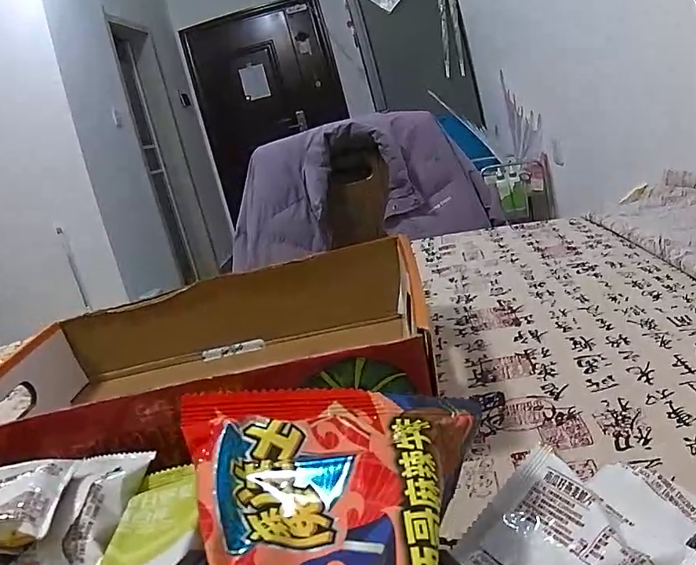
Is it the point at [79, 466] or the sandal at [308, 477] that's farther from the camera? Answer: I can't tell, because I don't see any sandal.
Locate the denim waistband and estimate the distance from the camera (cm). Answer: I don't see any denim waistband in this image.
